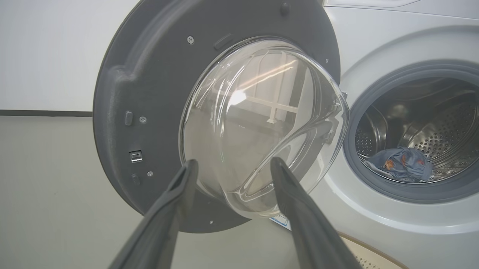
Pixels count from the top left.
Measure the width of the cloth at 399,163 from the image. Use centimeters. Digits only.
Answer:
9.3
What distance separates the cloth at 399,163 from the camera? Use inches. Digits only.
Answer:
19.1
